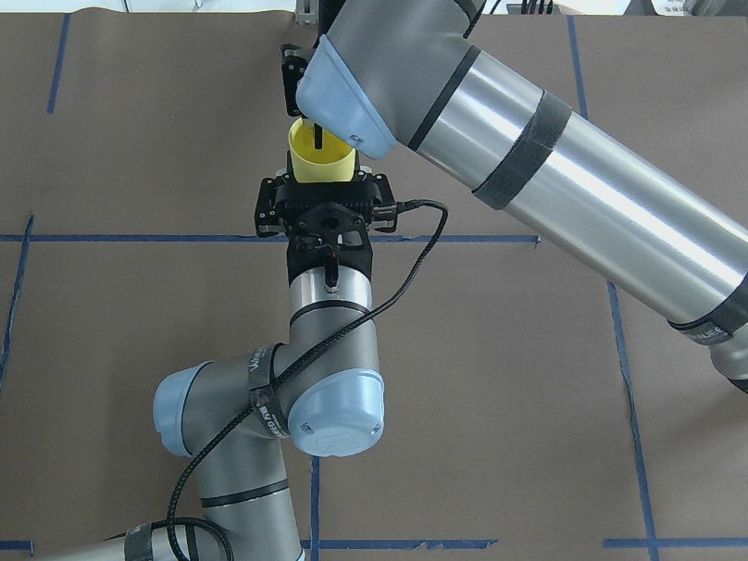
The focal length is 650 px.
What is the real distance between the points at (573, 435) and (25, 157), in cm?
84.5
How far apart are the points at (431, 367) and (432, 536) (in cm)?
20.6
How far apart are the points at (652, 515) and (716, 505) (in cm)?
8.4
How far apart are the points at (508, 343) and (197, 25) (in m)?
0.69
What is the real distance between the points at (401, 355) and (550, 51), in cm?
56.3
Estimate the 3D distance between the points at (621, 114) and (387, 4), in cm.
72.5
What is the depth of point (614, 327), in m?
0.85
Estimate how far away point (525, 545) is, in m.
0.76
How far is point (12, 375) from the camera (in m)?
0.82
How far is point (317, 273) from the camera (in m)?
0.56
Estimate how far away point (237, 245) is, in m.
0.89
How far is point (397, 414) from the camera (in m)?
0.81
